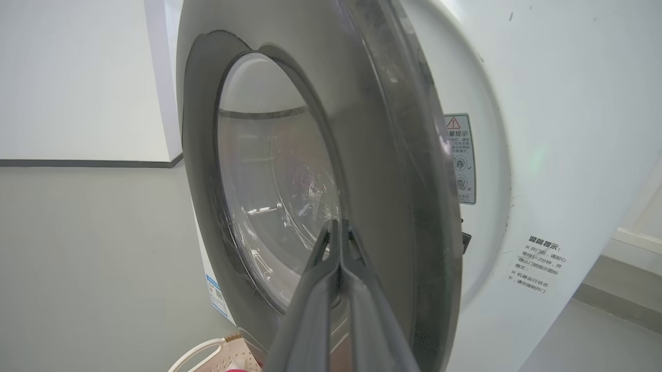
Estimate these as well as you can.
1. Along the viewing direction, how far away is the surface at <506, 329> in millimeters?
About 225 mm.
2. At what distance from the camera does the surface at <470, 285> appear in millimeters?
About 251 mm.
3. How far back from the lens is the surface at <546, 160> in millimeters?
About 177 mm.
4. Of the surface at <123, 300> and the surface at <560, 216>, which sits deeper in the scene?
The surface at <123, 300>.
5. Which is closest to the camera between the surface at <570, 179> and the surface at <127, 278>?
The surface at <570, 179>.
